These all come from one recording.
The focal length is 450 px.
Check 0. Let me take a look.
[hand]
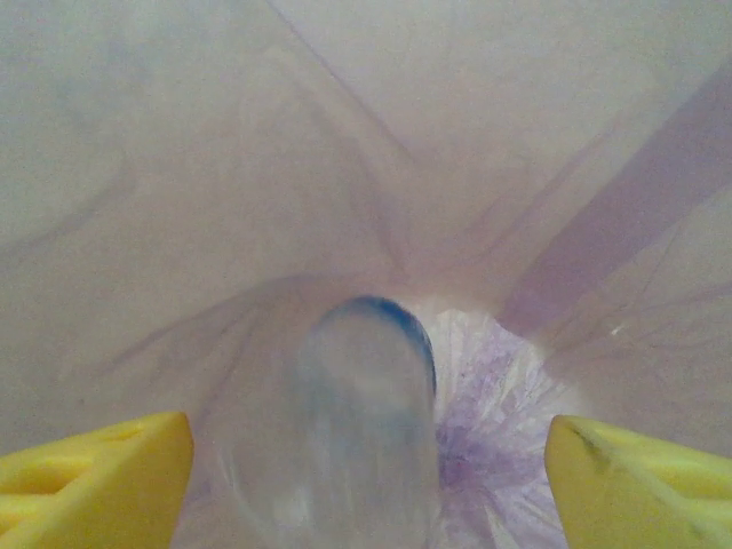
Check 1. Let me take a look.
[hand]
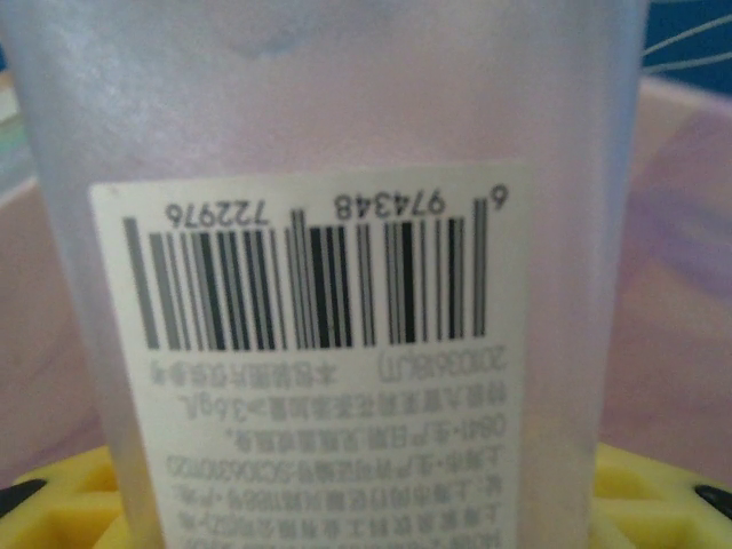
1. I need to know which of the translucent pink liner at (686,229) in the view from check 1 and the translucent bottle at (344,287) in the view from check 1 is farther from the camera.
The translucent pink liner
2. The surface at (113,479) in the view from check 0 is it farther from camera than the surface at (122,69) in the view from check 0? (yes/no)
No
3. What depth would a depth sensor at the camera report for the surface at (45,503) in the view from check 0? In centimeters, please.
Roughly 5.9 cm
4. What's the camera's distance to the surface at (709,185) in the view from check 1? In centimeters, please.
Roughly 11.9 cm
